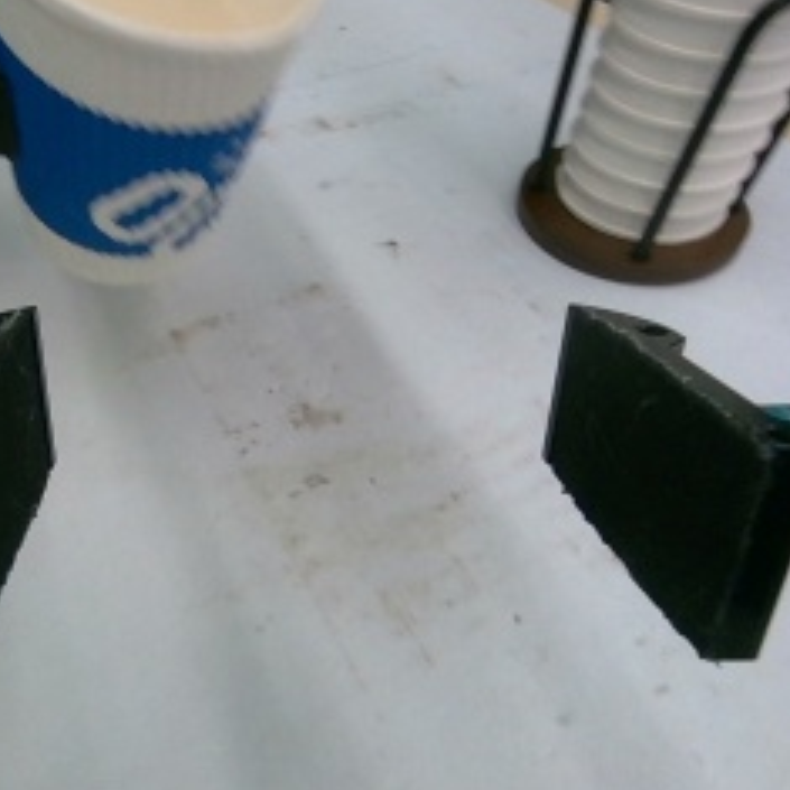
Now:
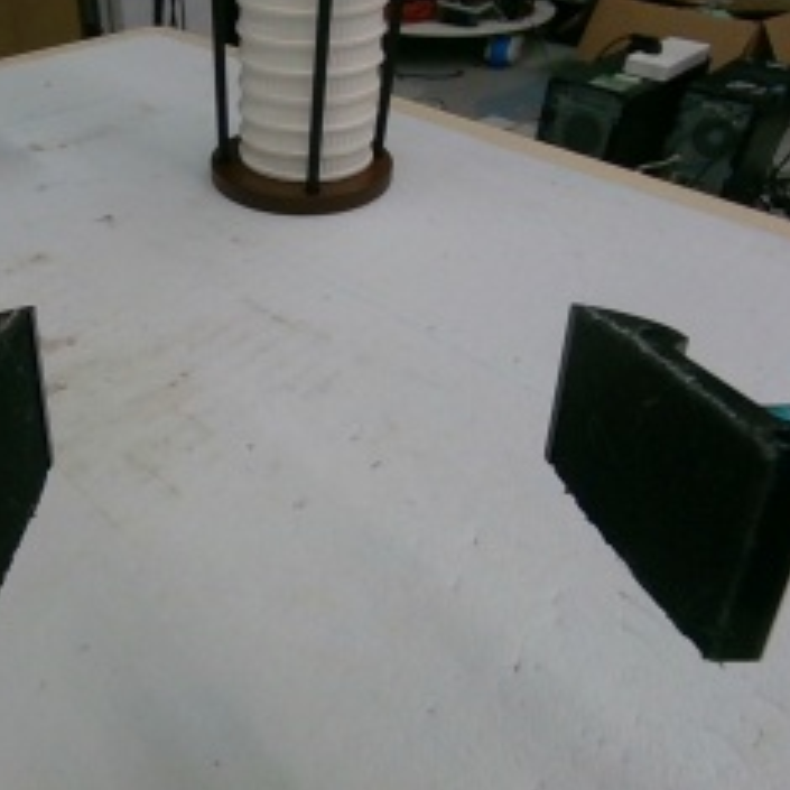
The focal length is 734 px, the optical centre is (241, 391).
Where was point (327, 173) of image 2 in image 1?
[666, 235]
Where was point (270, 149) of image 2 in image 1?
[601, 197]
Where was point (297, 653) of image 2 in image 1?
out of view
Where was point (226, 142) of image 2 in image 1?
[546, 160]
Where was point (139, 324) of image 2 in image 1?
[411, 409]
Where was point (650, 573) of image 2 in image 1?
on the gripper
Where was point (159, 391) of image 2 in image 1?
[424, 511]
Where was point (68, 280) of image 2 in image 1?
[342, 328]
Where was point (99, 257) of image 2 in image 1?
[377, 300]
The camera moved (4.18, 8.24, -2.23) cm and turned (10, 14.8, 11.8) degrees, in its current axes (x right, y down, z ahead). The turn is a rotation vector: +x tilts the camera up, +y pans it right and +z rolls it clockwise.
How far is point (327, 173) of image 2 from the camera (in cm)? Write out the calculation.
In image 1: (666, 235)
Lens distortion: small
Without the rotation = (666, 235) rotated by (-10, -14.8, -11.8) degrees = (412, 319)
Parallax in y = 319 - 173 = 146 px
Pixels from centre = 319 - 391 = -72 px
Depth = (focal length * move down - pixels from centre * move ahead) / parallax = (734 * 8.24 - (-72) * (-2.23)) / 146 = (6048.16 - 160.56) / 146 = 5887.6 / 146 = 40.3 cm
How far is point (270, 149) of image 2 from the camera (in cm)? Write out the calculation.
In image 1: (601, 197)
Lens distortion: small
Without the rotation = (601, 197) rotated by (-10, -14.8, -11.8) degrees = (352, 296)
Parallax in y = 296 - 149 = 147 px
Pixels from centre = 296 - 391 = -95 px
Depth = (focal length * move down - pixels from centre * move ahead) / parallax = (734 * 8.24 - (-95) * (-2.23)) / 147 = (6048.16 - 211.85) / 147 = 5836.31 / 147 = 39.7 cm
